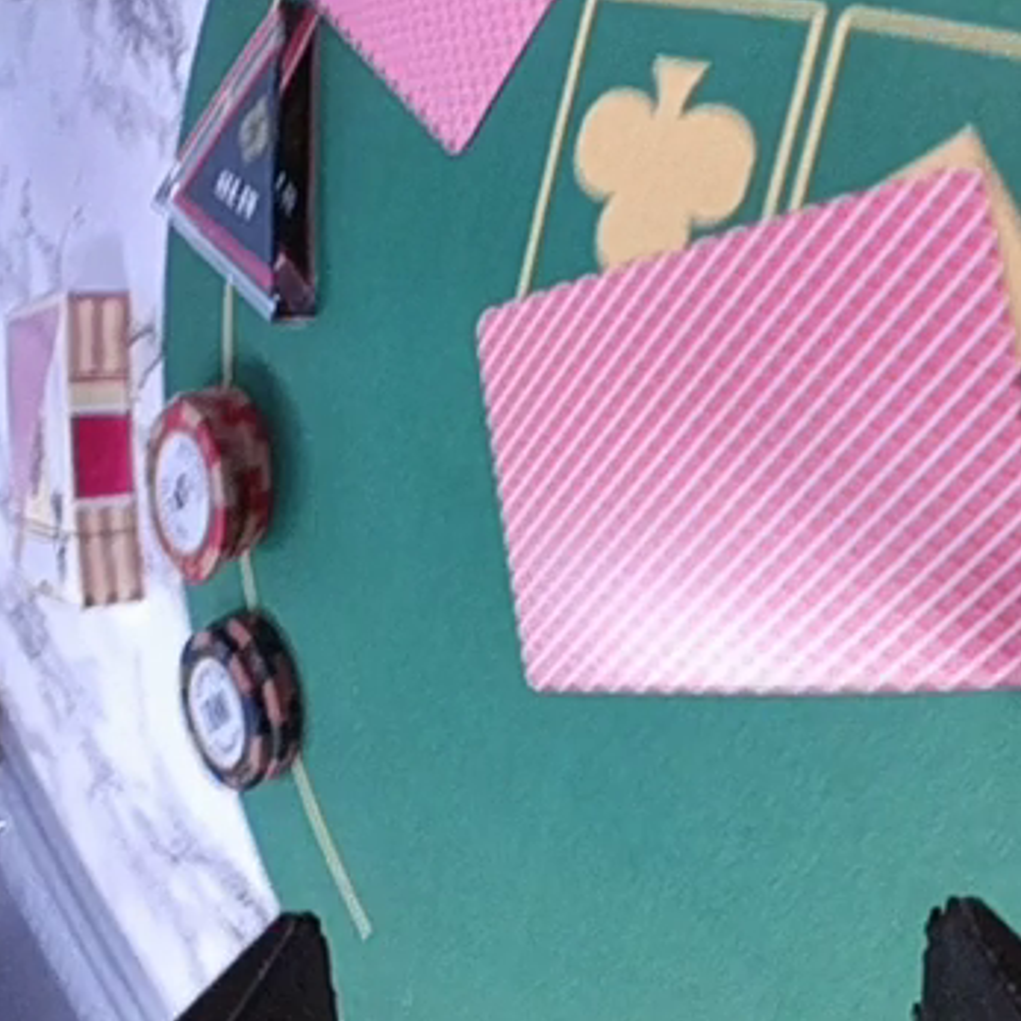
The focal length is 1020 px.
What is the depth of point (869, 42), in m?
0.121
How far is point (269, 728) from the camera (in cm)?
21.2
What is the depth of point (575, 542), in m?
0.159
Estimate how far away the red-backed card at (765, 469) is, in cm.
14.0
